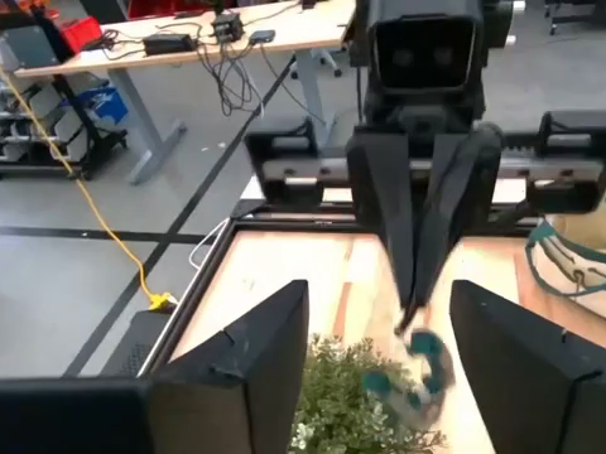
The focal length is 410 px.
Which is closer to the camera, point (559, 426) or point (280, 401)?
point (559, 426)

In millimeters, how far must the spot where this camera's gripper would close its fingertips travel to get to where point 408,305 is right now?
52

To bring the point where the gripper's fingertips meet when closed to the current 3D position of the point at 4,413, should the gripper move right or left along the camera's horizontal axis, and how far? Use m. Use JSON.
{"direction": "left", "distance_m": 0.048}

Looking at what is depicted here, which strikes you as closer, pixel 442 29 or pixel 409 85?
pixel 442 29

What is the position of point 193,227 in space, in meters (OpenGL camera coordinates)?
(-0.599, -0.004, -2.346)

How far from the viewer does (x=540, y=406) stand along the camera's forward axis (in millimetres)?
63

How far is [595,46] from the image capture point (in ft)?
9.797

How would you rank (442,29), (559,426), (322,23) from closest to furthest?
(559,426), (442,29), (322,23)

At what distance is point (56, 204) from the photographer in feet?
9.159

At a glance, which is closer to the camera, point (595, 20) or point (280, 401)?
point (280, 401)

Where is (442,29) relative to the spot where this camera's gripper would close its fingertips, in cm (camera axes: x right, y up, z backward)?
(3.6, 10.1, -5.5)

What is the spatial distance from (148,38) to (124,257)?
44.87 inches

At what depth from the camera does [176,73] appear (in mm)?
4189

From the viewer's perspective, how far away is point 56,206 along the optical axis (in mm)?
2779

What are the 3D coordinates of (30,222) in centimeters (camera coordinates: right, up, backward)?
(-167.0, 2.6, -269.3)

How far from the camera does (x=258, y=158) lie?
220 millimetres

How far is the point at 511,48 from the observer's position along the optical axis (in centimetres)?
323.6

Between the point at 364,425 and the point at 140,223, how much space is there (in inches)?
93.38

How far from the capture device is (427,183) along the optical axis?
19.7 centimetres

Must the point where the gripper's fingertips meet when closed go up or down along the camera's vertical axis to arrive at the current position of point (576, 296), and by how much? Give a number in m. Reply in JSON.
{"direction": "down", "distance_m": 0.076}

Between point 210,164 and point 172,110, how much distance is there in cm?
108.0

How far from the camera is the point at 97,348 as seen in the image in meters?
1.839

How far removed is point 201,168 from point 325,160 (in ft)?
8.883

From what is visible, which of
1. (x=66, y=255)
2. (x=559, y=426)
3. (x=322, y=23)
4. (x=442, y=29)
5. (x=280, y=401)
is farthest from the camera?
(x=66, y=255)

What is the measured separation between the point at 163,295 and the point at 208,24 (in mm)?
1437

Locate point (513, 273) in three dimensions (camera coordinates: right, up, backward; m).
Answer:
(0.342, -0.075, -0.631)

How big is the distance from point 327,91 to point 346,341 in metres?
2.854
